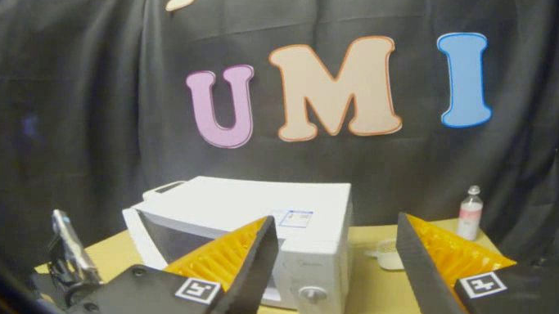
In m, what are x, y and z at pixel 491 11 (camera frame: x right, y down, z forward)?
(0.613, -0.464, 0.467)

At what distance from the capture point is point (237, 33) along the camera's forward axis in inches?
30.76

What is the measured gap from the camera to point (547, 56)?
414 mm

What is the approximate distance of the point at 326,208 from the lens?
18.59 inches

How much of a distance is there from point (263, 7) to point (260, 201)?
0.672 meters

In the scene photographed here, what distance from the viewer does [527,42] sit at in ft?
1.442

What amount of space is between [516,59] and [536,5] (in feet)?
0.790

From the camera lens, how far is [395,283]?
0.510 meters

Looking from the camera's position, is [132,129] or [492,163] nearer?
[492,163]

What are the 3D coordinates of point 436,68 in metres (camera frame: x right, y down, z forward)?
(0.437, -0.272, 0.599)

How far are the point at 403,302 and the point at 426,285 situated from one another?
502mm

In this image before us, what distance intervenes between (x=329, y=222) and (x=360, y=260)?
31.9cm

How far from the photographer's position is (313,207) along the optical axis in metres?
0.482

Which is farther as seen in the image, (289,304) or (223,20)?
(223,20)

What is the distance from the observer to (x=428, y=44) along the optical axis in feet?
1.921

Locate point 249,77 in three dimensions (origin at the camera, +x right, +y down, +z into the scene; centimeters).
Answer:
(-10.4, -28.4, 80.8)

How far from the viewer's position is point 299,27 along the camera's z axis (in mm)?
707

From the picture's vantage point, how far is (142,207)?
0.492 metres

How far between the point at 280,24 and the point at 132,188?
977 mm

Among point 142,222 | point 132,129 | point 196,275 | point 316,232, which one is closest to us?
point 196,275

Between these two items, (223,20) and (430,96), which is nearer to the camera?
(430,96)

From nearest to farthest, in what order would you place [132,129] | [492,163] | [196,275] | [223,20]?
[196,275], [492,163], [223,20], [132,129]

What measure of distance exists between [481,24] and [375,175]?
0.623m
